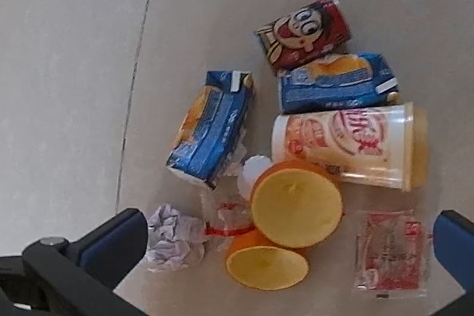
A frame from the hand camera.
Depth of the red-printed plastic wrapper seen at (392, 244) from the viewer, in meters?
~0.406 m

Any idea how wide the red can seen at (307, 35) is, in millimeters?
~47 mm

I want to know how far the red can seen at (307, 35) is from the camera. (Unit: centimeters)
~40.6 cm

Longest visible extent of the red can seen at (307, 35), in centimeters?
~8.1 cm

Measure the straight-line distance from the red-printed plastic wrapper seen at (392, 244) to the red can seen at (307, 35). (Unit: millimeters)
~213 mm

